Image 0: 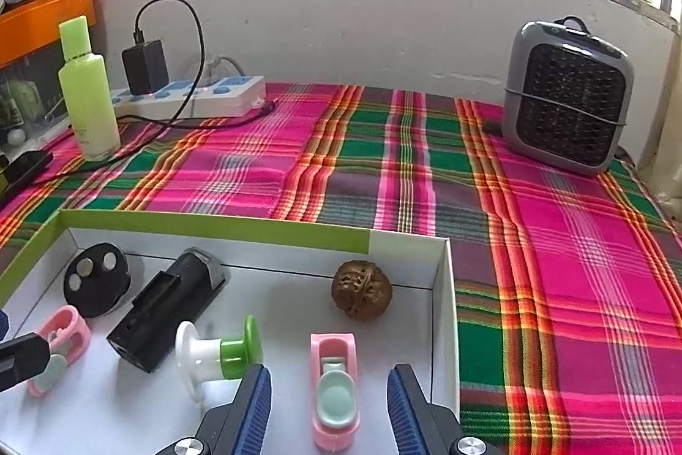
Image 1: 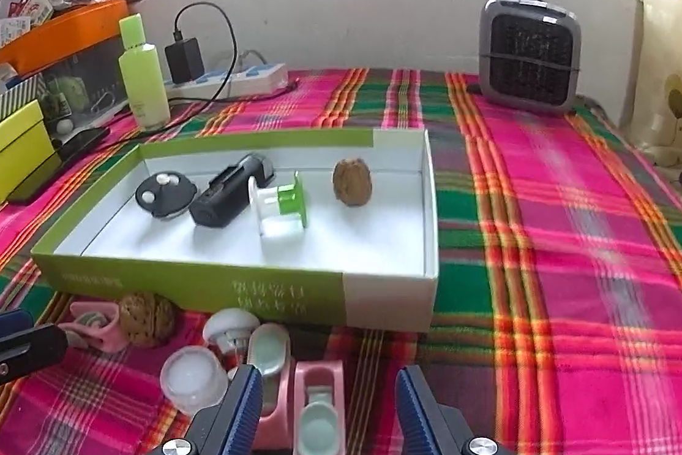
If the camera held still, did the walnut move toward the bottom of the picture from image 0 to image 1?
no

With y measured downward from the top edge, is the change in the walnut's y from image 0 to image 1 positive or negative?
negative

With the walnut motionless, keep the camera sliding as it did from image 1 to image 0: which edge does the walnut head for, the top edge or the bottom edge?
the bottom edge

